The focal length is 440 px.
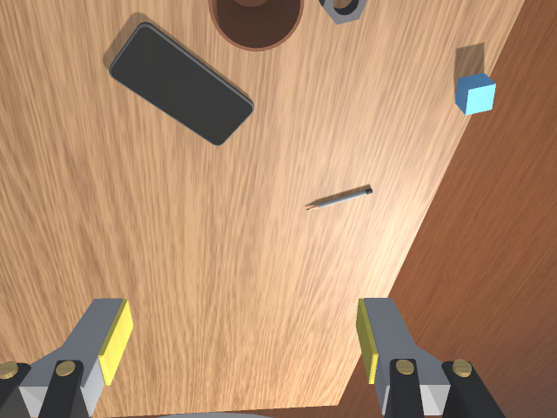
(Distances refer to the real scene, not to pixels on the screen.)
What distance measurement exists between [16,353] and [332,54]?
0.704 m

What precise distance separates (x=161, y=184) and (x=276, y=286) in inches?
10.37

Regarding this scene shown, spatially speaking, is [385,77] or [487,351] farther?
[487,351]

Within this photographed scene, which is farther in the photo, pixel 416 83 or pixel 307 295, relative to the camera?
pixel 307 295

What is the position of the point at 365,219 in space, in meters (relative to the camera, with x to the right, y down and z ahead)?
(0.126, 0.016, 0.637)

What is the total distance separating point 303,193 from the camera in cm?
59.1

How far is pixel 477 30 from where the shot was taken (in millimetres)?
469

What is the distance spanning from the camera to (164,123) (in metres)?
0.499

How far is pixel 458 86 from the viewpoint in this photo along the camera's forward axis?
0.508m

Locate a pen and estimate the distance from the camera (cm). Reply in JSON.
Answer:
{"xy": [342, 198], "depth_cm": 59.7}

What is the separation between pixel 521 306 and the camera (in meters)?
2.253

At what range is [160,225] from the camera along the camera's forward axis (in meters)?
0.599

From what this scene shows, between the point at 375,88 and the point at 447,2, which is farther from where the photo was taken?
the point at 375,88

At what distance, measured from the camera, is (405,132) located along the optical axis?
545mm

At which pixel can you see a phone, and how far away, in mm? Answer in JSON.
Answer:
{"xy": [180, 84], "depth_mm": 463}

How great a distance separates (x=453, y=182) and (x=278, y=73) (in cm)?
133.2

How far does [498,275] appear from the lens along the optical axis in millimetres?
2053

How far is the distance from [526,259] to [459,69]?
1800 millimetres

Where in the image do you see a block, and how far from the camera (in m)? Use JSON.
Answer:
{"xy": [475, 93], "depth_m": 0.487}

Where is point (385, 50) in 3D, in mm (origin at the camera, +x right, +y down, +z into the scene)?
(115, -169, 473)
